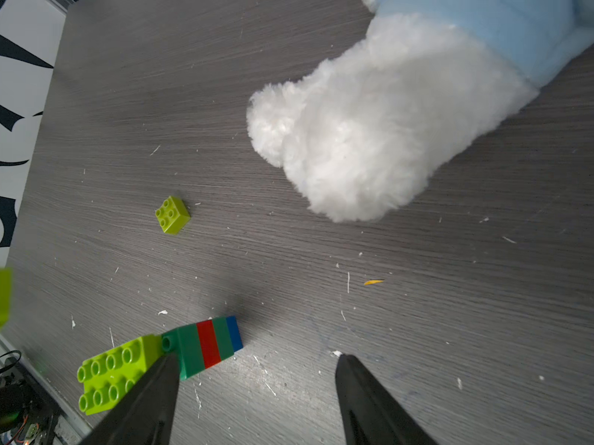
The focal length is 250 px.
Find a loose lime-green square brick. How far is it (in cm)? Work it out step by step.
Pixel: (172, 214)
Endpoints: (160, 227), (184, 203)
Size in pixels = sqrt((184 - 160)**2 + (227 - 203)**2) = 34 px
True size ~ 4.1 cm
Depth = focal length * true size / size in pixels = 250 * 4.1 / 34 = 30.1 cm
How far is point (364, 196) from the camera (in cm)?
10.2
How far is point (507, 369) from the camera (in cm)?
16.2
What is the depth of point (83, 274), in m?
0.42
